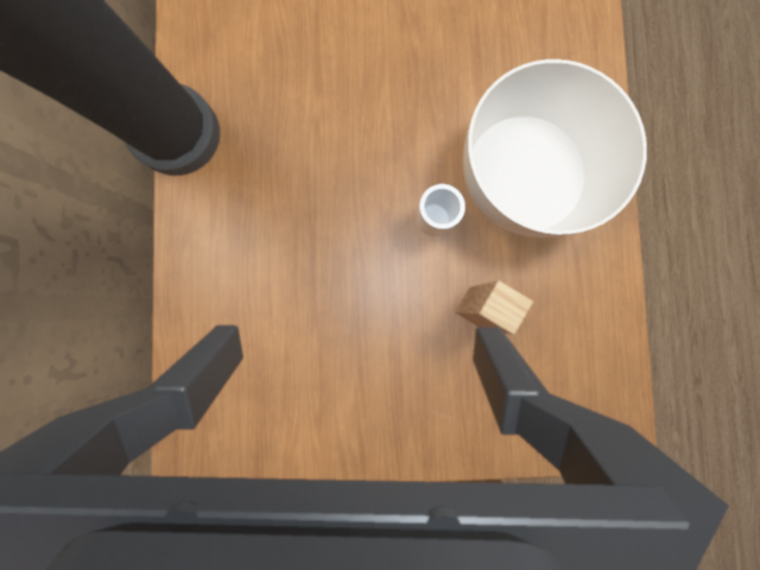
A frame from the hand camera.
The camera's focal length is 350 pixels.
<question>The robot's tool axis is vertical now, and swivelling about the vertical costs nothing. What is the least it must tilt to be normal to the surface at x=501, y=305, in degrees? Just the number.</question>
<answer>0</answer>
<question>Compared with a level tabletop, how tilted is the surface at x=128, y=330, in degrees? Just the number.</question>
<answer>90</answer>
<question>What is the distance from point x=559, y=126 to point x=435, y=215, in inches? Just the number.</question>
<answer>6.4</answer>
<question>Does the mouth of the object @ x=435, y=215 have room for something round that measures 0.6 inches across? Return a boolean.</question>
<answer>True</answer>
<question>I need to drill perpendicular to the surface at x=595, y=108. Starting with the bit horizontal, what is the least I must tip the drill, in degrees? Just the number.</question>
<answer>11</answer>
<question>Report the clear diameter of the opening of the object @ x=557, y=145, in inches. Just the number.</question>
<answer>5.9</answer>
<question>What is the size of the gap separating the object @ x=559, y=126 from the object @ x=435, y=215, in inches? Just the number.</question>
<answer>0.5</answer>
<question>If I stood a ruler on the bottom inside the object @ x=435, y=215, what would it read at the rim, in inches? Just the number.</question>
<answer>1.7</answer>
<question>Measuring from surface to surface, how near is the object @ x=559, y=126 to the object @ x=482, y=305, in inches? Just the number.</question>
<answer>2.2</answer>
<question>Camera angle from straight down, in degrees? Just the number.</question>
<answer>4</answer>
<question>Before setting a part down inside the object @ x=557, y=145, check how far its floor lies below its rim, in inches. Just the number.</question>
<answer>2.5</answer>
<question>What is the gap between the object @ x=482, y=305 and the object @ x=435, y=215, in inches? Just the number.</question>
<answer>2.3</answer>
